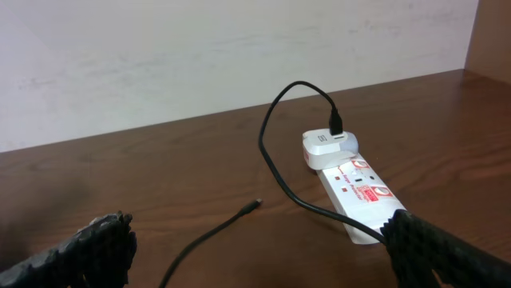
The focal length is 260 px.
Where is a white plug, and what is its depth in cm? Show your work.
Location: (329, 150)
Edge pixels: (304, 152), (357, 143)
Span in pixels = sqrt((357 - 304)^2 + (152 - 143)^2) = 54 px
Actual span ≈ 6.9 cm
Depth = focal length * actual span / span in pixels = 260 * 6.9 / 54 = 33.2 cm
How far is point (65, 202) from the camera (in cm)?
41.5
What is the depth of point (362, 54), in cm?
58.1
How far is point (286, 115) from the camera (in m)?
0.550
